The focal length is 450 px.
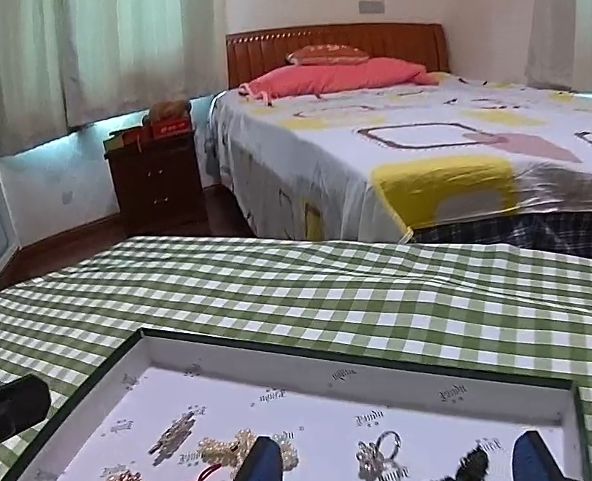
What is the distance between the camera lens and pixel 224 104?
2018 millimetres

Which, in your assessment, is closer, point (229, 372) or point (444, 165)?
point (229, 372)

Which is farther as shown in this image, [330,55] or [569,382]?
[330,55]

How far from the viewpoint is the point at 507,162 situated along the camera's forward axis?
1.899 feet

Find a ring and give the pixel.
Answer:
(385,449)

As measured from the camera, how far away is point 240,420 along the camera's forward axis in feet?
0.918

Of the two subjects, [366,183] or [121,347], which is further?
[366,183]

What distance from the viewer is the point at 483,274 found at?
449 millimetres

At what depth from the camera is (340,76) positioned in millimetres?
2058

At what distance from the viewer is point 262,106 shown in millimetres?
1701

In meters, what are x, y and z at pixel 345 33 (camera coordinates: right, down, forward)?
(0.231, -1.244, 2.463)

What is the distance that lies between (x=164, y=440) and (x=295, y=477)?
9.9 centimetres

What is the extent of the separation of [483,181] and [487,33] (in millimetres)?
2175

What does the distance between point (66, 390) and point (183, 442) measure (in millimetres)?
150

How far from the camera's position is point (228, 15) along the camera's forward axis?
2307 mm

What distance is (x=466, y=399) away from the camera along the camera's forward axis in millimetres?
246

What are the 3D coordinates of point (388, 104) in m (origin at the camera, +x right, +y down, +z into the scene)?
(0.261, -0.422, 1.305)

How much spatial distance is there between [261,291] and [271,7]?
238.9 centimetres
